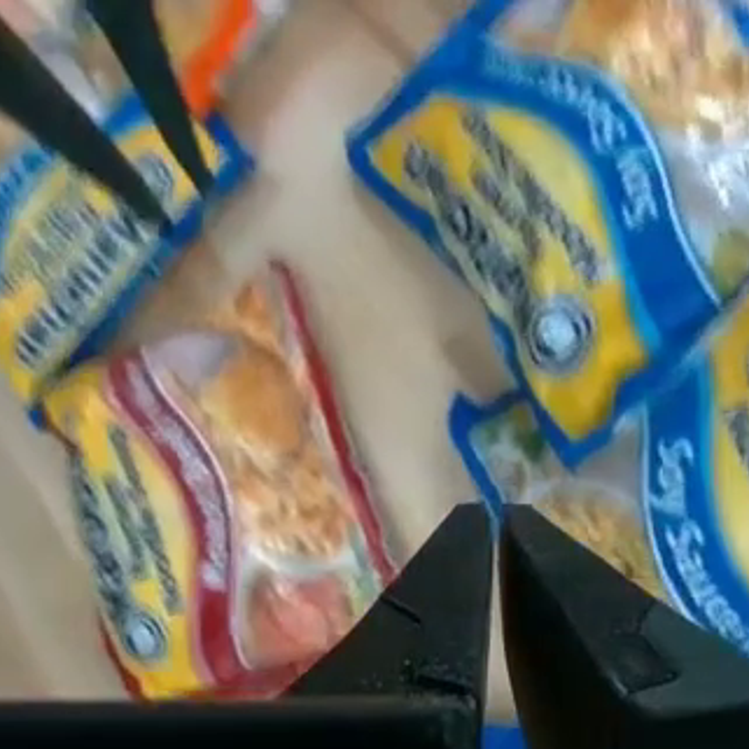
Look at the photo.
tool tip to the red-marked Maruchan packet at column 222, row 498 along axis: 13.5 cm
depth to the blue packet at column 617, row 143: 19.9 cm
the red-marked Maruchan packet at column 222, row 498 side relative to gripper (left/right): left
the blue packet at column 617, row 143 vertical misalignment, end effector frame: up 5.3 cm
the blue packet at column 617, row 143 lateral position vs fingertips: right 3.7 cm
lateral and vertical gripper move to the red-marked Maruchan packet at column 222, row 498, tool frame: left 8.2 cm and down 6.1 cm
